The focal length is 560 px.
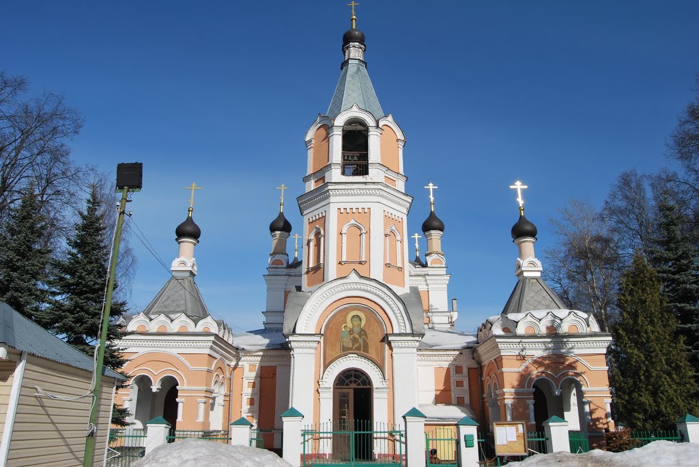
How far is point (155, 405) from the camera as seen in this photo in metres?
17.2

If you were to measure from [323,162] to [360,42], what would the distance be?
5696mm

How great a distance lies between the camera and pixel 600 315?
70.0ft

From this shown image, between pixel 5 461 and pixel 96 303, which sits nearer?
pixel 5 461

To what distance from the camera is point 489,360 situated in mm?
15836

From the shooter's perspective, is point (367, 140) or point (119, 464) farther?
point (367, 140)

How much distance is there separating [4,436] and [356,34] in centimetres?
1769

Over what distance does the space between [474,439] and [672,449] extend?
10.8ft

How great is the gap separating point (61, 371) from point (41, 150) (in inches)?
364

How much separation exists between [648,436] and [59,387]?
467 inches

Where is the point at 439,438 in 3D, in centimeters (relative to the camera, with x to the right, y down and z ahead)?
(239, 540, 1468)

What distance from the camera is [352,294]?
15602mm

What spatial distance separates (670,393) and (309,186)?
455 inches

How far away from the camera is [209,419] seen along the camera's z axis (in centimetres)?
1577

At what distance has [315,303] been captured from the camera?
15500mm

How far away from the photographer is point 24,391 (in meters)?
7.50

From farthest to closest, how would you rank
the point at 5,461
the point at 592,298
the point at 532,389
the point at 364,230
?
1. the point at 592,298
2. the point at 364,230
3. the point at 532,389
4. the point at 5,461

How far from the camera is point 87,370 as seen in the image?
909cm

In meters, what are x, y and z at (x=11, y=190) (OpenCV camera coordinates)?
(-9.07, -1.16, 14.95)

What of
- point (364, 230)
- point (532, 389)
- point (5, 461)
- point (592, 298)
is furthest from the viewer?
point (592, 298)

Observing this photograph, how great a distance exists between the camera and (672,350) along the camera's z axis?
12852mm

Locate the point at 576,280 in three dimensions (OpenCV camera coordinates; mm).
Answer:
(9434, 1958, 23125)

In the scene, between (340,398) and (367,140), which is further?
(367,140)
